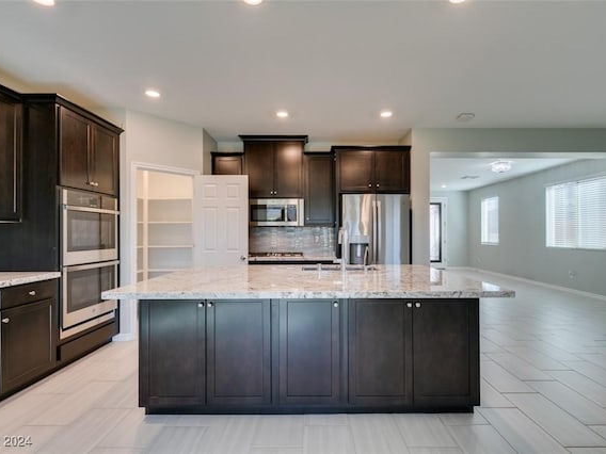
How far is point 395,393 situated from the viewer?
216 centimetres

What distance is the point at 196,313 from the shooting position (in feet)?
7.18

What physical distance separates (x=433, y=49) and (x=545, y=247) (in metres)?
6.62

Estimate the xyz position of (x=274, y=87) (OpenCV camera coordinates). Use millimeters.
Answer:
(-280, -1394, 3285)

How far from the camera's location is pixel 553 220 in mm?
6967

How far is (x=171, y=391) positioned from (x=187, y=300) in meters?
0.62

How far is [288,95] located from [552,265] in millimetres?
6969

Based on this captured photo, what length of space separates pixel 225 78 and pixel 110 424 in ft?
9.49

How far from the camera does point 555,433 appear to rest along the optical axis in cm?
200

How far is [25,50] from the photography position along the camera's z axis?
2.68 metres

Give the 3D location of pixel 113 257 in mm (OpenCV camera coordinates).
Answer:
(-2124, 341, 3744)

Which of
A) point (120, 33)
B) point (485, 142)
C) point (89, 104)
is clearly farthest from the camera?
point (485, 142)

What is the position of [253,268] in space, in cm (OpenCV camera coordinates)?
(-47, 39, 314)

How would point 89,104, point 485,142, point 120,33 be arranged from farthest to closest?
point 485,142, point 89,104, point 120,33

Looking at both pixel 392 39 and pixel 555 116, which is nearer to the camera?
pixel 392 39

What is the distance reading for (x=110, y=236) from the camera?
12.2 feet

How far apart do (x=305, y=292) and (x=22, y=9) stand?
2.59 m

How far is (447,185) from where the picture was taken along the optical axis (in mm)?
9554

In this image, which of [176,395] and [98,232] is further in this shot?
[98,232]

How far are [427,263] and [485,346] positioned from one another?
1.31 meters

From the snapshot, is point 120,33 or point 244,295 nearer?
point 244,295

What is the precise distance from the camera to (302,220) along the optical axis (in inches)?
194

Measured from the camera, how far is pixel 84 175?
10.9 ft
